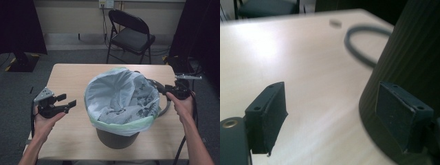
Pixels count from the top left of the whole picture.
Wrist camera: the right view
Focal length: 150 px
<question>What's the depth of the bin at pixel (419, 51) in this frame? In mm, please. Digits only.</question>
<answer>164</answer>
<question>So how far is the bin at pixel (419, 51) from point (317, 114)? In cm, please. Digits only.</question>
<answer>17.3</answer>
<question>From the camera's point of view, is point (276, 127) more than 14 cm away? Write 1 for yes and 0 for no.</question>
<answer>0</answer>
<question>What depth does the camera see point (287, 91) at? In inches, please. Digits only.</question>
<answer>10.9</answer>
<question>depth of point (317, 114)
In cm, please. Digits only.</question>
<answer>25.8</answer>
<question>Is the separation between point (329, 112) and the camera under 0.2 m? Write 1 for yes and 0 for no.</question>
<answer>0</answer>
